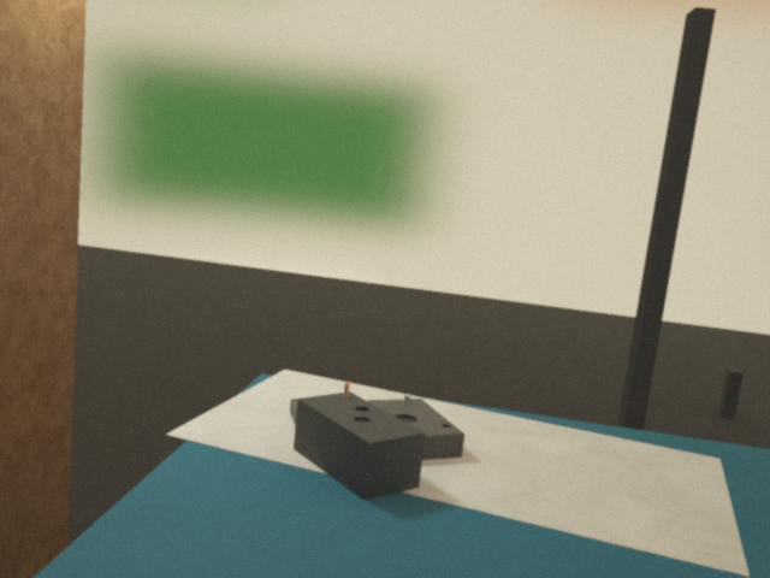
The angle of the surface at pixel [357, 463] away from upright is 0 degrees.
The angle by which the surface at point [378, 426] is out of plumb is 90 degrees.
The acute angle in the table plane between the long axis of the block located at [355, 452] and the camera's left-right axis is 53 degrees.
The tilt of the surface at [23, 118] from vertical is 0 degrees.
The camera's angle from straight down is 80 degrees.
